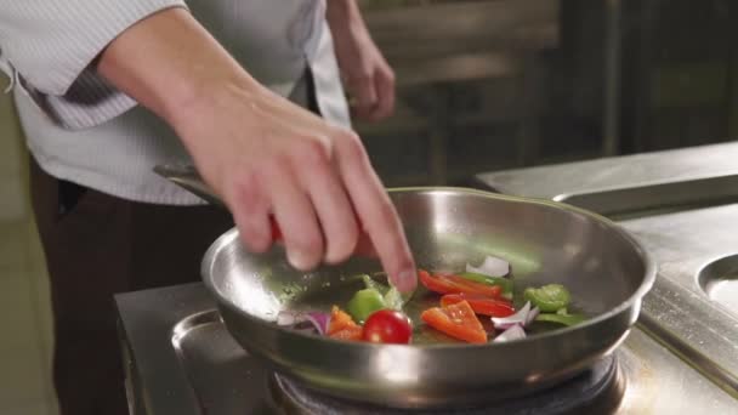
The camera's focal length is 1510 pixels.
How far is the chopped vegetable @ column 457, row 285 from me, looking through this camera? Say it as you would aloud.
ninety-eight centimetres
Give me the depth of the green bell pepper piece @ column 490, row 282. Say it as you would aloud.
ninety-eight centimetres
Kindly provide the distance between the green bell pepper piece @ column 490, row 282 and the cherry tomato @ column 387, row 328. Say it as you would aloud.
fourteen centimetres
From where this photo was taken, how far away is the cherry tomato @ column 387, row 328? Say it as you would aloud.
eighty-seven centimetres
is the sliced red onion @ column 516, row 318 closer than 60 centimetres to the camera
Answer yes or no.
no
Camera distance of the surface at column 86, row 250? Say it as you would aloud.
one hundred twenty-four centimetres
